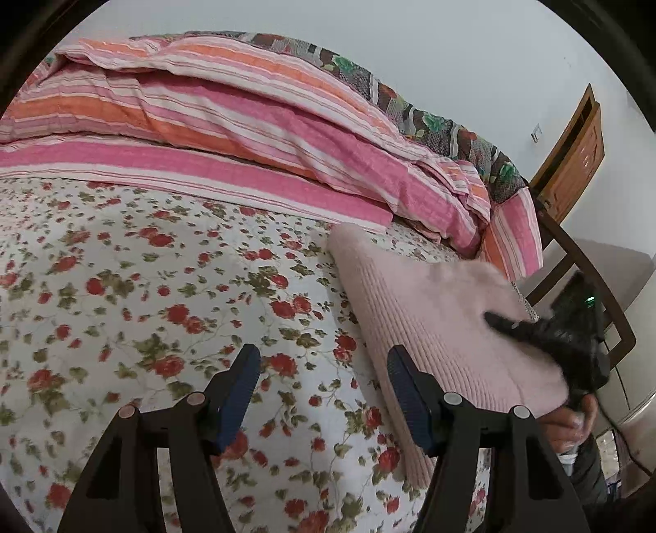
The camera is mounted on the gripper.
the spot at (413, 201) camera depth: 47.5 centimeters
the spot at (215, 258) distance from lens: 23.0 centimeters
depth reading for the spot at (273, 130): 32.6 centimeters
